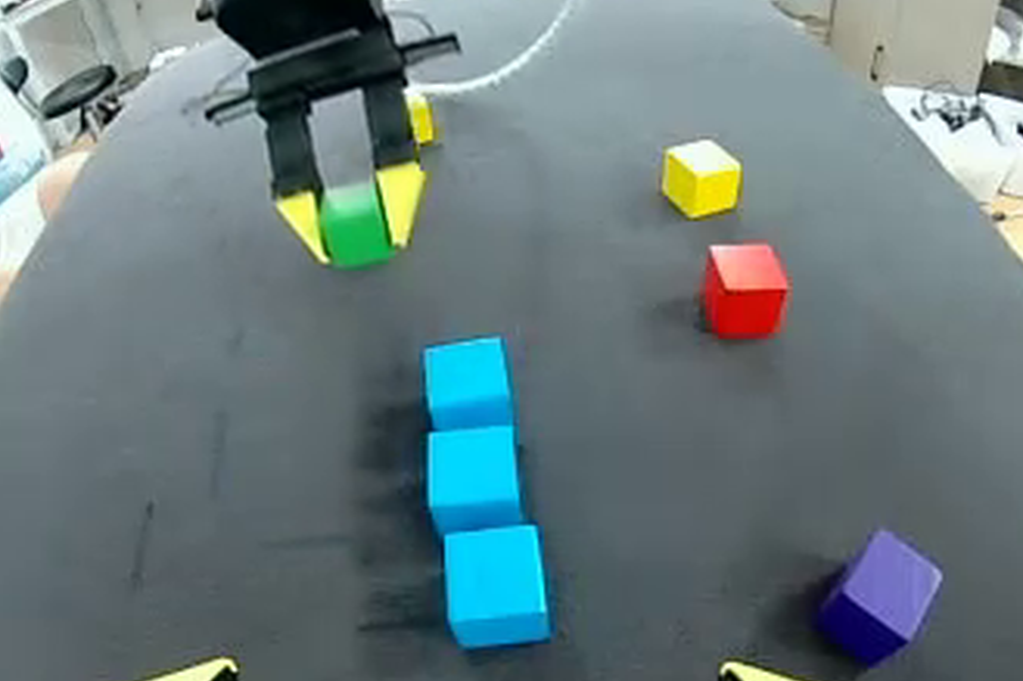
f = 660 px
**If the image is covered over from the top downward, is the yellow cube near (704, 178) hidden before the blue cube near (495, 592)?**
Yes

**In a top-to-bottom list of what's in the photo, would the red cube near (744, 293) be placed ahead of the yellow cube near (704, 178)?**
No

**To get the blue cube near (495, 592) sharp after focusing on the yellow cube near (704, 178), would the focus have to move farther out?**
No

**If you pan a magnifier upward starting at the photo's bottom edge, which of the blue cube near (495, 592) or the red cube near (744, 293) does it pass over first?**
The blue cube

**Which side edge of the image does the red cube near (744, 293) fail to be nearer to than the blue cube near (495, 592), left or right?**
Left

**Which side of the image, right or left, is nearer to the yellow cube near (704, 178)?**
Right

